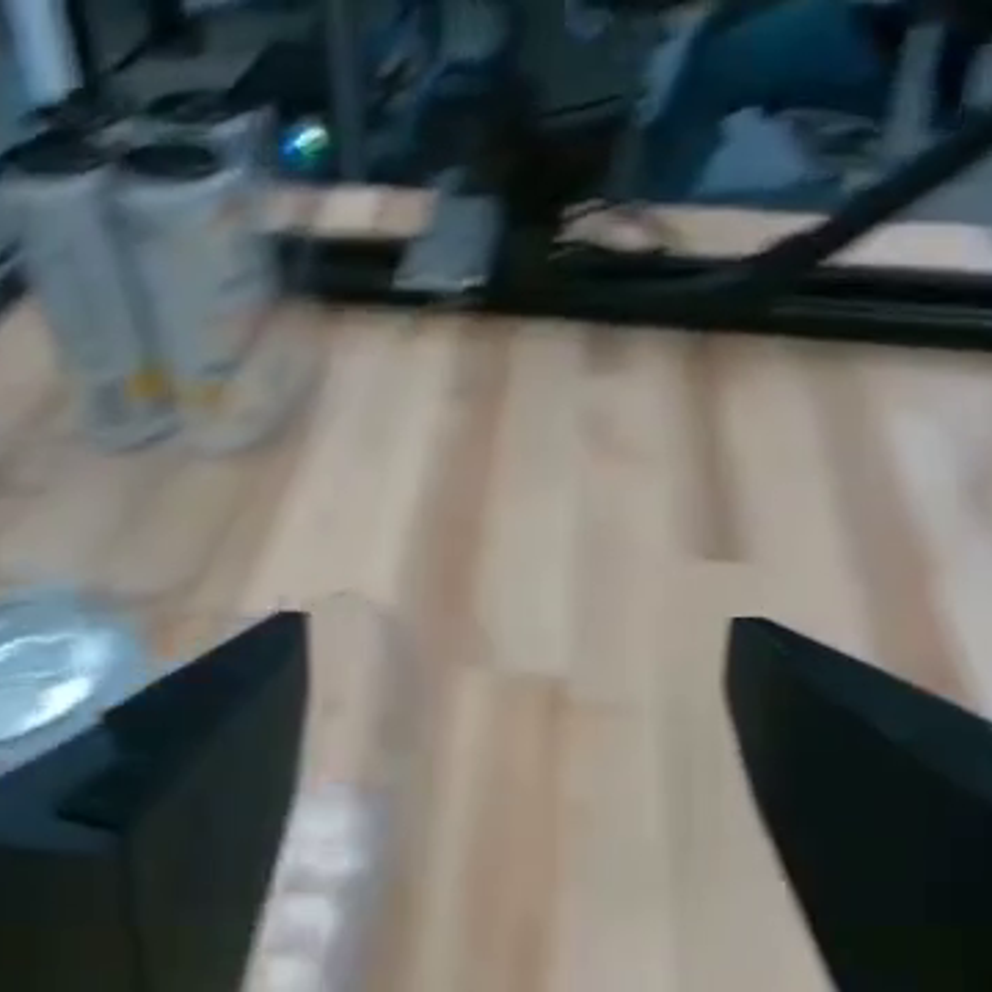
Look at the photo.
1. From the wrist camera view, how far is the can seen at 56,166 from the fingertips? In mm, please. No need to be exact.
The fingertips are 428 mm from the can seen at 56,166.
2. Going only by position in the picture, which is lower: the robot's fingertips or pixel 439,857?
In the picture, pixel 439,857 appears lower than the robot's fingertips.
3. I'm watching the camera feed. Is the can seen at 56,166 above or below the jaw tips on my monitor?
The can seen at 56,166 appears above the jaw tips in the frame.
